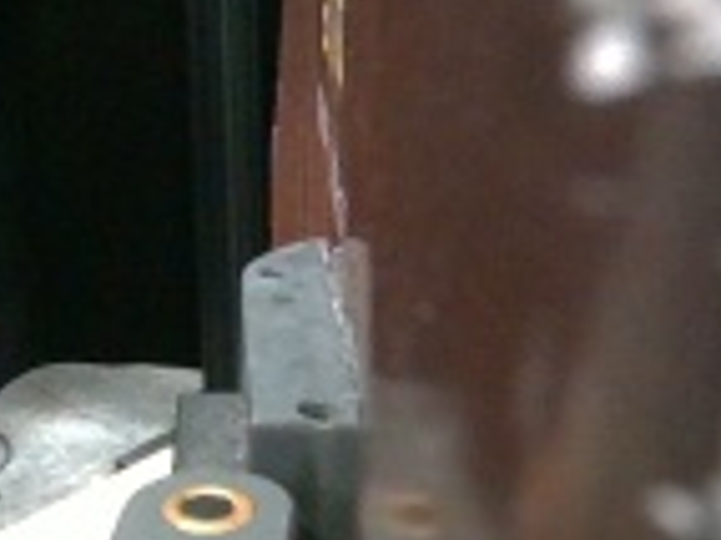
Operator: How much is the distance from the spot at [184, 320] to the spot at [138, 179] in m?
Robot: 0.25 m
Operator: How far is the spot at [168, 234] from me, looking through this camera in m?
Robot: 1.71 m
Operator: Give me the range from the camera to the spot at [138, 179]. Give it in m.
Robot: 1.68 m
